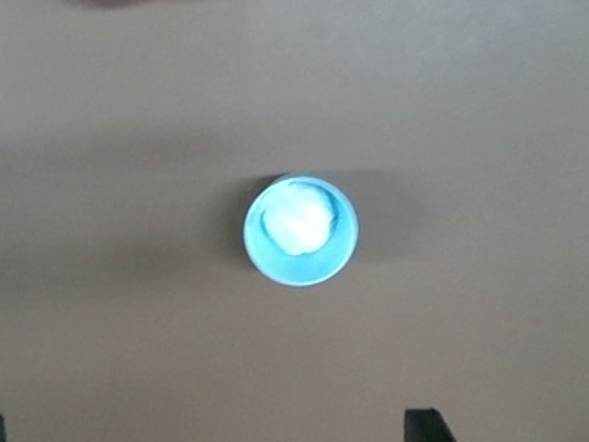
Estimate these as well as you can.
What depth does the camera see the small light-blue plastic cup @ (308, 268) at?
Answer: 51.5 cm
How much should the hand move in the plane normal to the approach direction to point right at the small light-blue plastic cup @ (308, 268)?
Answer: right: 5.7 cm; down: 5.2 cm
